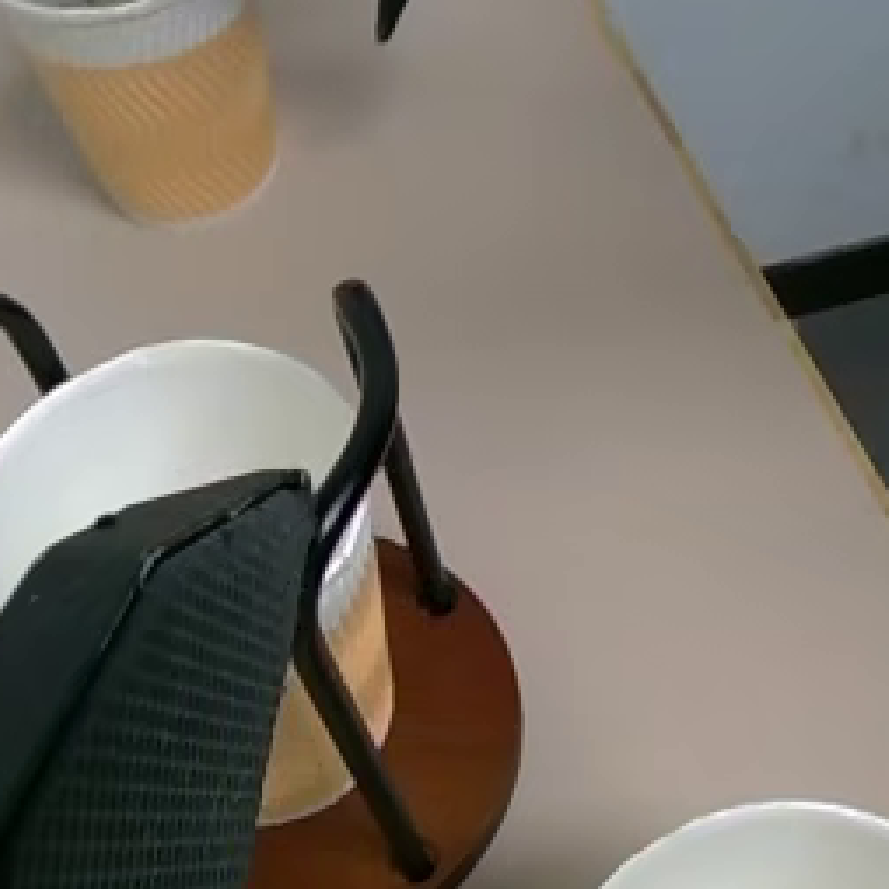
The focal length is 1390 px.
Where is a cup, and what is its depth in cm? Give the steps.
Position in the image: (155, 71)
Edges: (34, 64), (255, 28)
Size in the image = √((255 − 34)² + (64 − 28)²) = 224 px
Physical size ≈ 5.8 cm
Depth = focal length × physical size ÷ size in the image = 1390 × 5.8 ÷ 224 = 36.0 cm
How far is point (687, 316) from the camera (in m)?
0.389
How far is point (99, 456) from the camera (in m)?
0.261
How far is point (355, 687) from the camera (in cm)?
25.4
